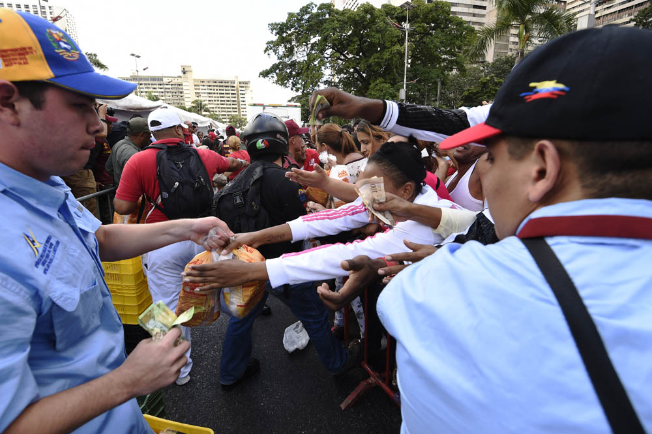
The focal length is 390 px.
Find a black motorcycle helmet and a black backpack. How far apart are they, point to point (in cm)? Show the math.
Black motorcycle helmet: at (265, 135), depth ≈ 209.8 cm
Black backpack: at (182, 182), depth ≈ 212.7 cm
Gap in the image plane ≈ 52.5 cm
Depth gap = 212.7 - 209.8 = 2.9 cm
Distance = sqrt(gap in the image plane^2 + depth gap^2) = sqrt(52.5^2 + 2.9^2) = 52.6 cm
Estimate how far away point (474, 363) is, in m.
0.71
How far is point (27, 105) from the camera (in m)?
0.95
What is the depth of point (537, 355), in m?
0.69
